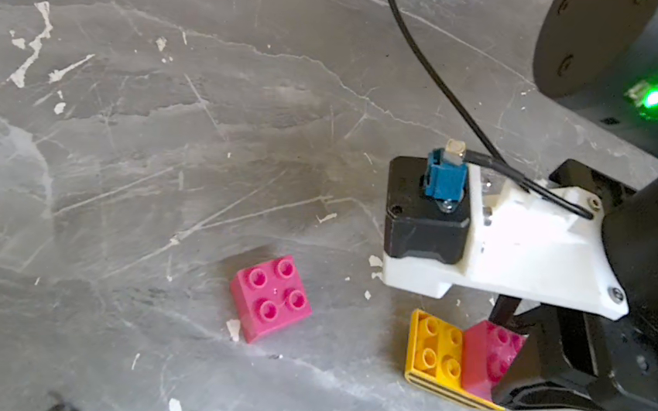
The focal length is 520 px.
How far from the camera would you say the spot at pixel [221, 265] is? It's about 0.283m away.
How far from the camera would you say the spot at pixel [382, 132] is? It's about 0.366m away.
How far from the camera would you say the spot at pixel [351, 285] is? It's about 0.308m away.
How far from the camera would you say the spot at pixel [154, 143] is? It's about 0.295m away.
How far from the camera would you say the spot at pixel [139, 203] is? It's about 0.278m away.
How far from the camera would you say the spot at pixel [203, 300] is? It's about 0.272m away.
